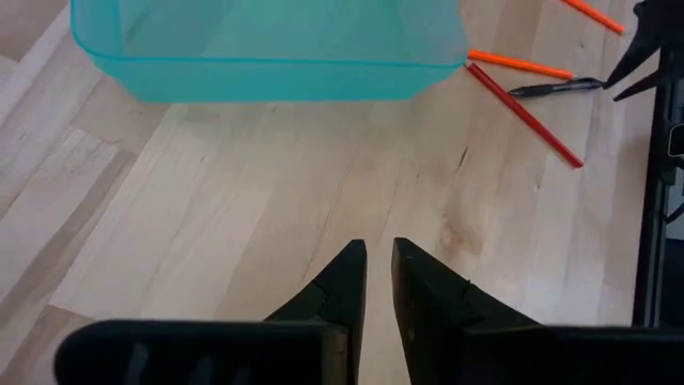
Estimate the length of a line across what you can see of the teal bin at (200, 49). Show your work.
Real size ≈ 24.6 cm
Opposite edges: (87, 51), (466, 51)
Size in pixels = 466 - 87 = 379 px
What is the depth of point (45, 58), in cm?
24.2
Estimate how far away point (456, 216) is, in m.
0.312
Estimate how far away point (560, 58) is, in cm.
39.5
